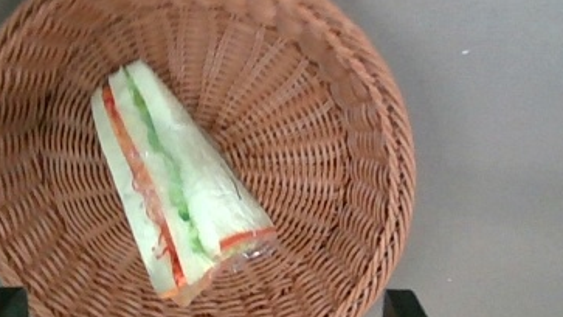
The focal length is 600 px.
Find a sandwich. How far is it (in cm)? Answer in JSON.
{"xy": [179, 190], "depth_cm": 33.5}
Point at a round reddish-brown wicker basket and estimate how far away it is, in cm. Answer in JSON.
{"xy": [345, 114], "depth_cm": 40.0}
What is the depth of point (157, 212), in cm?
33.2
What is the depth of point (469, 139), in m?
0.42
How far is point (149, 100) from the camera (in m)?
0.37
